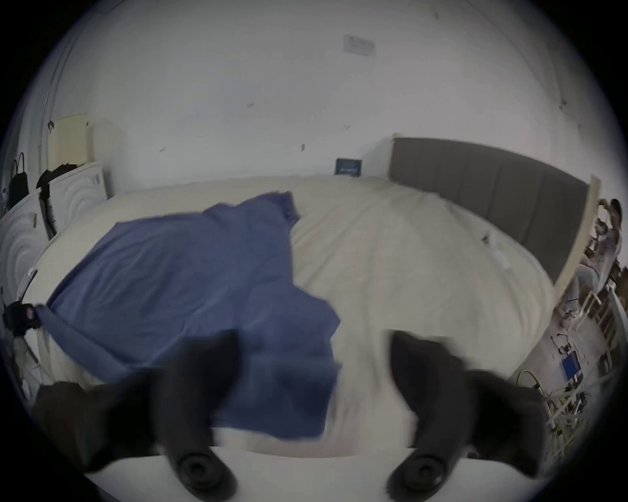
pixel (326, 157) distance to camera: 110.3 cm
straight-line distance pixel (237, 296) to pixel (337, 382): 15.1 cm
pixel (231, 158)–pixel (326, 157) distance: 61.0 cm
